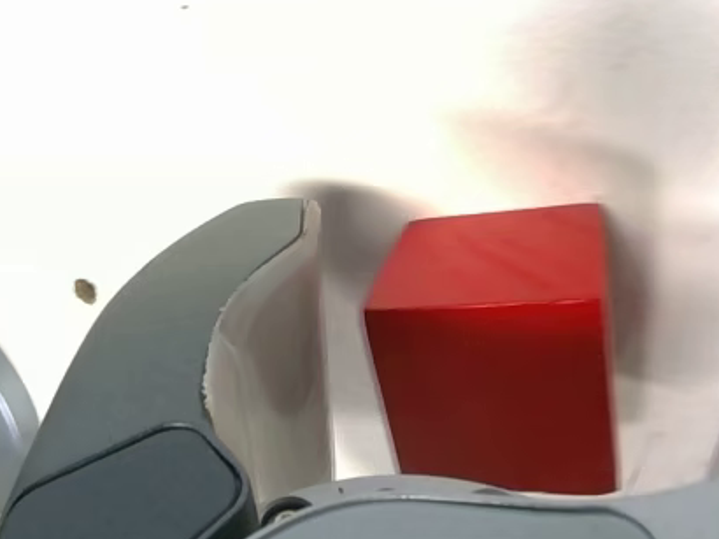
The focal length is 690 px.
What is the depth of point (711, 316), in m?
0.142
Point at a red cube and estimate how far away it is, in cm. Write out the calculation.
Location: (504, 352)
Endpoints: (374, 358), (609, 348)
Apparent size = sqrt((609 - 374)^2 + (358 - 348)^2) = 235 px
True size: about 3.9 cm
Distance from the camera = focal length * true size / apparent size = 690 * 3.9 / 235 = 11.5 cm
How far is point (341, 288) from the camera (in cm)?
16.9
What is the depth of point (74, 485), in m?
0.070
